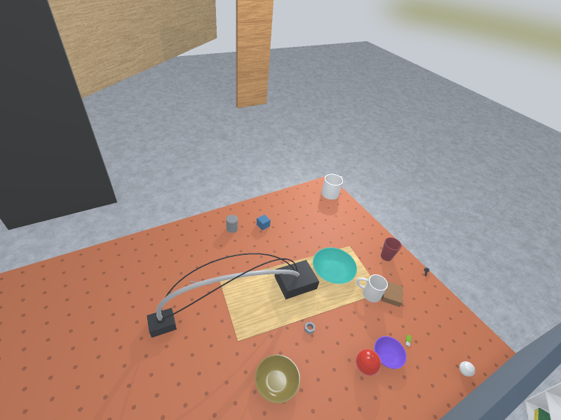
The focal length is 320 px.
Say whether the point at (535, 305) sits closer to the lens than the bowl near (334, 265) does.
Answer: no
the depth at the block near (263, 222) (metres)? Number only.
Answer: 1.31
Checking: how far is the mug near (372, 292) from my camera right now (metres)? Number only.
Answer: 1.10
The point at (332, 179) — depth (metres)? Number only.
Answer: 1.54
